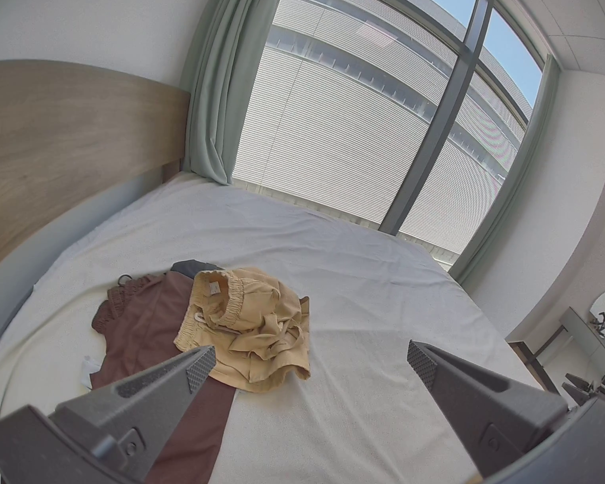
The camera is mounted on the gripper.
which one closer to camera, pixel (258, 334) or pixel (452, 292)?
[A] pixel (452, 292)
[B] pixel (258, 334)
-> B
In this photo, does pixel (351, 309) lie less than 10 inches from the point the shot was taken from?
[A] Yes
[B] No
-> B
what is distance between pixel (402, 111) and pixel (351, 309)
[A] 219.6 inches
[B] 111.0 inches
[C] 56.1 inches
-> C
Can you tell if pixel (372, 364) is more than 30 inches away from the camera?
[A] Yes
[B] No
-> B
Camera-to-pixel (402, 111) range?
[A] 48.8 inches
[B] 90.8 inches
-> A
